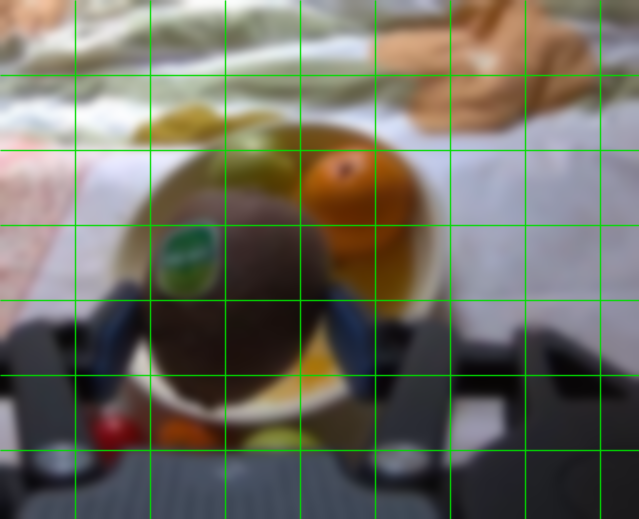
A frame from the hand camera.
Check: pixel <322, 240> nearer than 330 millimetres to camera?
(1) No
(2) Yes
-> (2)
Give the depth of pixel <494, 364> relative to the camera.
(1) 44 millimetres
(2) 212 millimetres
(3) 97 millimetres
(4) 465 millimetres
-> (3)
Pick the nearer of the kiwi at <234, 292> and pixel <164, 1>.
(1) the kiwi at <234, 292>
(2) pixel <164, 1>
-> (1)
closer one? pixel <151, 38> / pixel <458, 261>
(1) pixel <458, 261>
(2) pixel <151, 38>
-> (1)
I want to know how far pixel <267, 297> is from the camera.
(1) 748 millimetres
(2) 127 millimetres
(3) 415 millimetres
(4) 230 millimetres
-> (2)
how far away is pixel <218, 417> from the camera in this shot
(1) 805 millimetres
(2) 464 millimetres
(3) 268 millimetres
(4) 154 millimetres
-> (3)
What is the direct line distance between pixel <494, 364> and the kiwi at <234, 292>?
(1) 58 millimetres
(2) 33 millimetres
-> (1)
